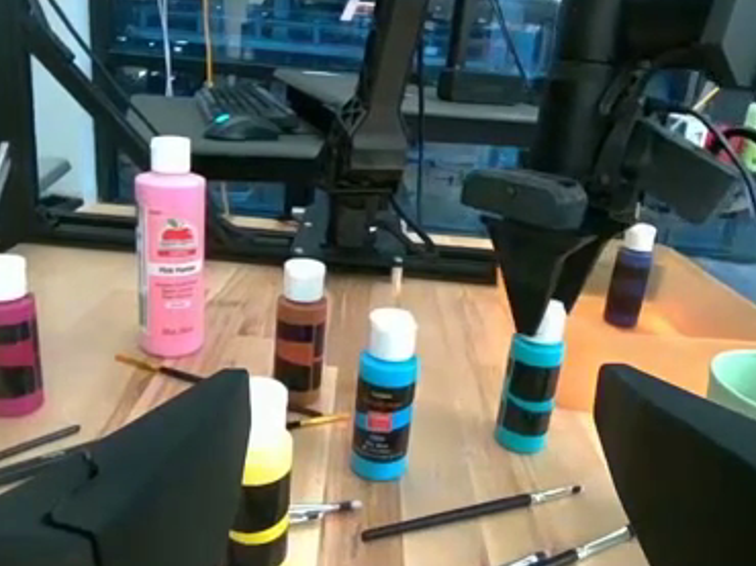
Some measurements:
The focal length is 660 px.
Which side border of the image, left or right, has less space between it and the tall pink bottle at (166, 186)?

Left.

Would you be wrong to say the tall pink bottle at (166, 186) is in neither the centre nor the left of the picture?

Yes.

